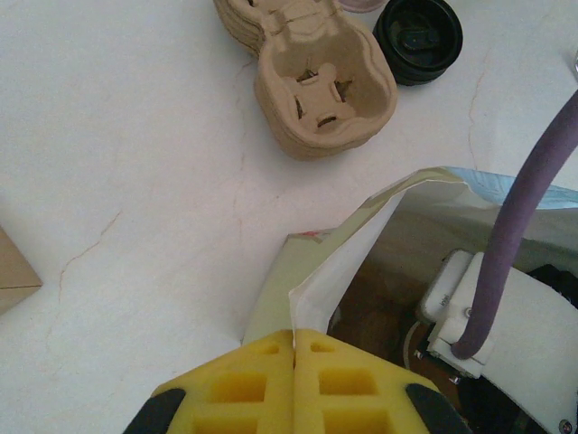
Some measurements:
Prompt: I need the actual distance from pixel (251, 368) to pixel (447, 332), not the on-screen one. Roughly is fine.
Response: They're about 12 cm apart.

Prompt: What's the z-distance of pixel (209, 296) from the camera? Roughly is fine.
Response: 32 cm or so.

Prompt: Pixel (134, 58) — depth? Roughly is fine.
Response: Roughly 34 cm.

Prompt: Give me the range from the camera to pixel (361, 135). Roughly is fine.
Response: Somewhere near 29 cm.

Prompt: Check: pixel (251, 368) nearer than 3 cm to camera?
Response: No.

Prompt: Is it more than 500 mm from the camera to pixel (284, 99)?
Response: No.

